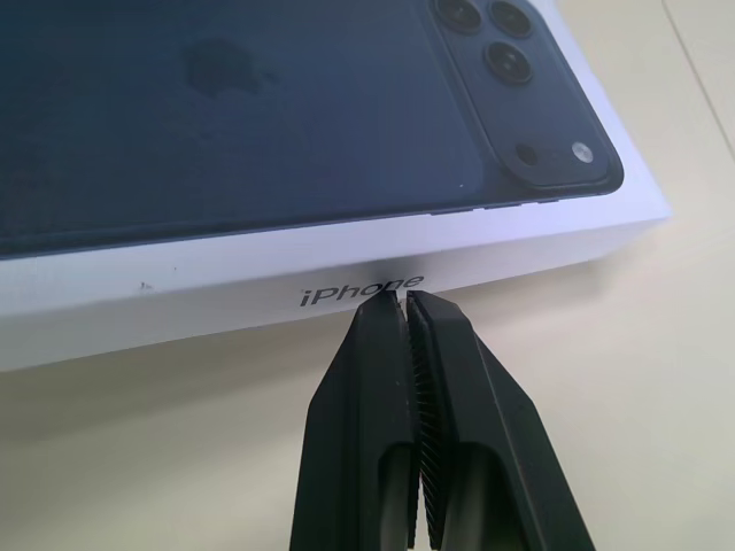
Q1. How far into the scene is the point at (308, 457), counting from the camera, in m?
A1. 0.061 m.

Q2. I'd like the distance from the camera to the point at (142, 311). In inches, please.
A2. 3.0 in.

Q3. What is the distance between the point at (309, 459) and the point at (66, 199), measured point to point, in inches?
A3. 2.3 in.

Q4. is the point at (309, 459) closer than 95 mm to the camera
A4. Yes.

